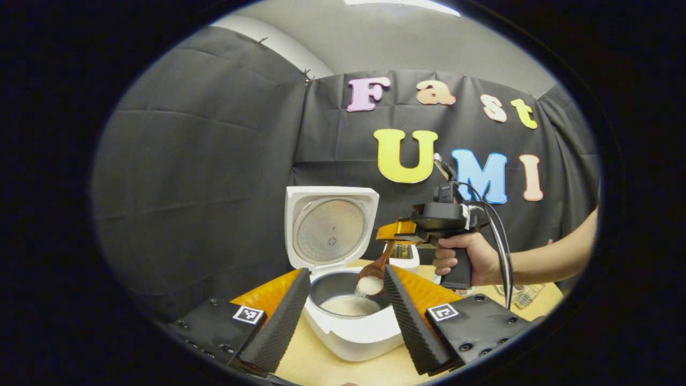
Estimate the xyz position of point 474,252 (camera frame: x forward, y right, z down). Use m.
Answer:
(0.171, 0.179, 0.088)

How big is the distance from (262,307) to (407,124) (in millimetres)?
1086

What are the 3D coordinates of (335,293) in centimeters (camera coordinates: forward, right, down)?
(45.2, -2.6, 34.6)

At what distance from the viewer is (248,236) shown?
767mm

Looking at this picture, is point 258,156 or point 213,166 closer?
point 213,166

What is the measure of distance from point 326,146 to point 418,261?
88.7 centimetres

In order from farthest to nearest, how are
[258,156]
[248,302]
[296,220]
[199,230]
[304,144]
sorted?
[304,144], [258,156], [199,230], [296,220], [248,302]

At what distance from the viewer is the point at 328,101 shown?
1.066 m

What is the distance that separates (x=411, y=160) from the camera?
2.900ft

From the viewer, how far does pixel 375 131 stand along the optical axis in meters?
0.951

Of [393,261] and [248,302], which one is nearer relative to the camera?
[248,302]

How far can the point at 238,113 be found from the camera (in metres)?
0.658

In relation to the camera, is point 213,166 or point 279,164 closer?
point 213,166

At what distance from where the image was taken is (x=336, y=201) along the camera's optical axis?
40.8cm

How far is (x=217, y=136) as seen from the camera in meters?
0.584

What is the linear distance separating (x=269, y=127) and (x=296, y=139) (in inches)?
9.77

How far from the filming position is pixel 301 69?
1062mm

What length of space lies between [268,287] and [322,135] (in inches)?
42.76

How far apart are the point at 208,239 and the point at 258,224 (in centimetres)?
30.6

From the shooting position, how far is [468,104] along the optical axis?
721mm

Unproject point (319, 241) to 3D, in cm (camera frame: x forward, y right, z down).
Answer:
(42.9, -6.3, 13.6)

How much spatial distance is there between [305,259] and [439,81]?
137.5 cm

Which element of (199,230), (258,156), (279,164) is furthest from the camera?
(279,164)
